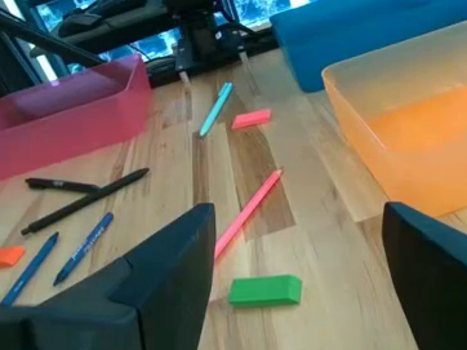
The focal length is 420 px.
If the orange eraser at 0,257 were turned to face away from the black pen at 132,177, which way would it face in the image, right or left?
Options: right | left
left
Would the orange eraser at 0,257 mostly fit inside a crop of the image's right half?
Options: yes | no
no
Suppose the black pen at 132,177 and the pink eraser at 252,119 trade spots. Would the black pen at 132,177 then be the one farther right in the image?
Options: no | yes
yes
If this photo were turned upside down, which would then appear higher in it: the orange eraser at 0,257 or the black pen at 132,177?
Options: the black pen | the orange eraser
the orange eraser
